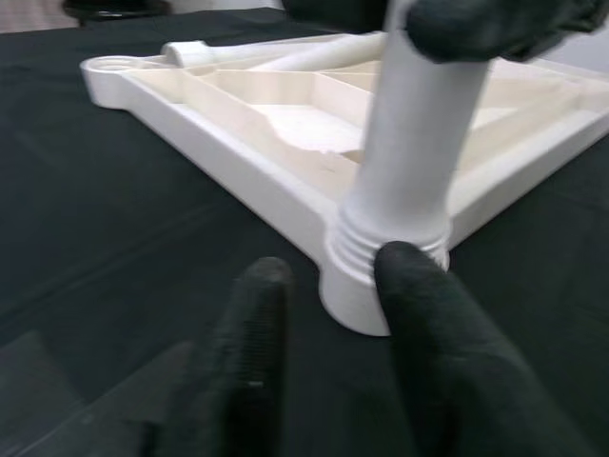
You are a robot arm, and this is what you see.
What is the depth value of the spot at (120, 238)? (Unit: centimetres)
20.8 centimeters or so.
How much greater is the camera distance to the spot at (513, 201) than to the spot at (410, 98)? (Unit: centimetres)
Roughly 14.1 centimeters.
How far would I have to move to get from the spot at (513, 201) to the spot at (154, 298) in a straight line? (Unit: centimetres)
About 21.8 centimeters apart.
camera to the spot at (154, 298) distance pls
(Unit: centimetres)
Estimated at 17.9 centimeters.
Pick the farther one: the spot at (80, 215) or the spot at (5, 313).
Farther: the spot at (80, 215)
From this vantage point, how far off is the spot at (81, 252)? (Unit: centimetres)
I'd say 20.0 centimeters.
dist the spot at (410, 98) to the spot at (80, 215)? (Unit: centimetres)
Close to 19.9 centimeters.
